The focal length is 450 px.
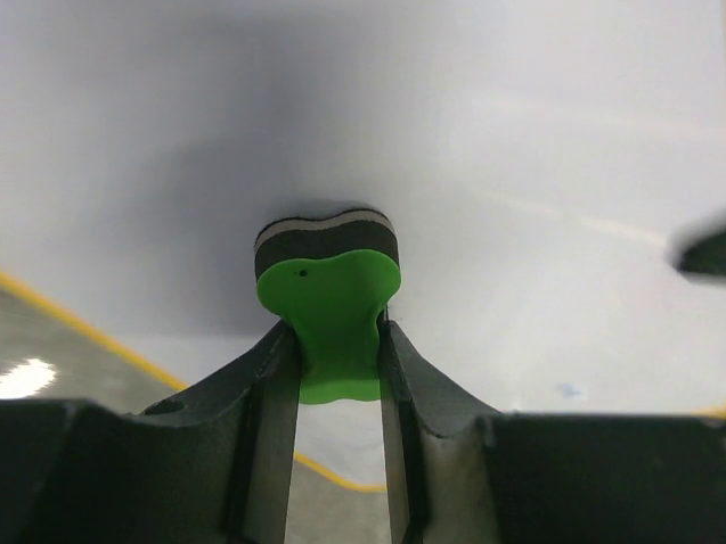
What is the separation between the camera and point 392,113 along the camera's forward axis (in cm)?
10.2

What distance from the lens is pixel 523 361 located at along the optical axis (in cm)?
17.2

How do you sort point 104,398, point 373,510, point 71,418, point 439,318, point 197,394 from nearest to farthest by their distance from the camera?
point 71,418 < point 197,394 < point 439,318 < point 104,398 < point 373,510

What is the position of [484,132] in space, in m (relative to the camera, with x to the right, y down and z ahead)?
(0.029, -0.033, 0.106)

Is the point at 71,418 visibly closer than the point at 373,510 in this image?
Yes

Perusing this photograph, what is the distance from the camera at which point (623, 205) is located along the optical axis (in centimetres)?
12.5

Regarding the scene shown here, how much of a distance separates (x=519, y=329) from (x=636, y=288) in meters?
0.040

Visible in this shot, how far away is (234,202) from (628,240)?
0.381 feet

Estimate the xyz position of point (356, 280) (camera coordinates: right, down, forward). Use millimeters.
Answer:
(-2, 2, 117)

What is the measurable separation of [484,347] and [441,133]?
0.092 metres

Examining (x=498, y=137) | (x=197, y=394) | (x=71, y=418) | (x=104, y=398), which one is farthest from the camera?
(x=104, y=398)

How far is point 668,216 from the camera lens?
0.420 feet

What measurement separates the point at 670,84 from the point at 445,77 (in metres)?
0.054

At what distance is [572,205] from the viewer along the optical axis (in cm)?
12.1

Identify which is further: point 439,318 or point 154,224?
point 439,318

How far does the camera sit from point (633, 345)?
162mm

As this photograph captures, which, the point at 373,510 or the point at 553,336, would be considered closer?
the point at 553,336

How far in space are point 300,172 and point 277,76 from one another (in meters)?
0.025

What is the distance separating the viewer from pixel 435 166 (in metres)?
0.113

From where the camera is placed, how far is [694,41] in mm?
96

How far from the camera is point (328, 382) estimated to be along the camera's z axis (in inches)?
5.55

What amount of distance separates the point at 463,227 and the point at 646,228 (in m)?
0.055

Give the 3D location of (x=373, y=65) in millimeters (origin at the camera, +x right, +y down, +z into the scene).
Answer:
(2, -44, 94)
